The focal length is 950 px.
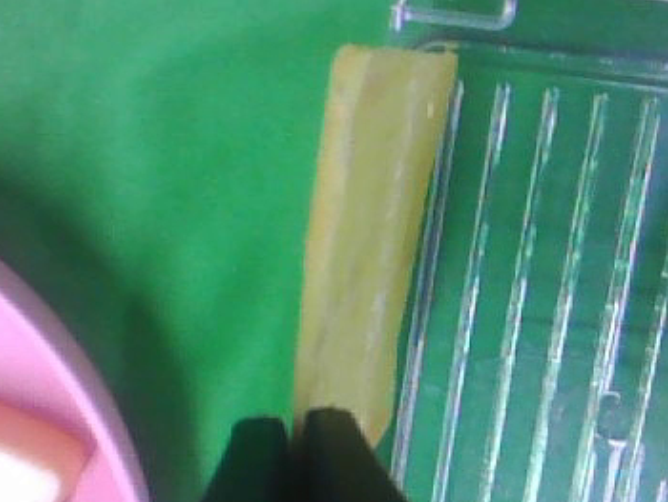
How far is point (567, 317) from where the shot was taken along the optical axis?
0.781 ft

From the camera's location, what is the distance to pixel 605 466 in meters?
0.246

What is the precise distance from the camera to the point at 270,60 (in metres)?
0.225

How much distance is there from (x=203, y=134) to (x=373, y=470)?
5.60 inches

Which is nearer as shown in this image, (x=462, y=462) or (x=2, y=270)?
(x=2, y=270)

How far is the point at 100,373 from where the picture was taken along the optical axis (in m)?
0.242

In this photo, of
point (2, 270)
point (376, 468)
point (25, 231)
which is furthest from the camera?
point (25, 231)

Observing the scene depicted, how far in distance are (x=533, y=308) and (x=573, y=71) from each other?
57 millimetres

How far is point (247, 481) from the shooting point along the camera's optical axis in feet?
0.321

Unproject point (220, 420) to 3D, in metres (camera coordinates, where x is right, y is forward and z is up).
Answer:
(-0.029, 0.245, -0.044)

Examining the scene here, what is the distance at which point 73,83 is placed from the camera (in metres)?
0.227

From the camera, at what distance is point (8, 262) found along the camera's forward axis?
237 mm

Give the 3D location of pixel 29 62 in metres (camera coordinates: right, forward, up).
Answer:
(-0.073, 0.225, 0.045)

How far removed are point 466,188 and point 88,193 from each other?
0.303ft

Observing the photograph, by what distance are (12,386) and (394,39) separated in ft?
0.413

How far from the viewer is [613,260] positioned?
23.5cm

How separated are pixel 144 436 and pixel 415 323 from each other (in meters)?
0.076

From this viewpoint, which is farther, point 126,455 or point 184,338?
point 184,338

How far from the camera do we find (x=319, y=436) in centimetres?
10.9

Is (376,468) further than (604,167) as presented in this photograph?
No

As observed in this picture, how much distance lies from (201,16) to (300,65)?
1.03 inches

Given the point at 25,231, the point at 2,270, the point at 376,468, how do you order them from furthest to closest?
the point at 25,231, the point at 2,270, the point at 376,468

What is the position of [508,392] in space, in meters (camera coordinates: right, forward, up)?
(0.043, 0.242, -0.035)
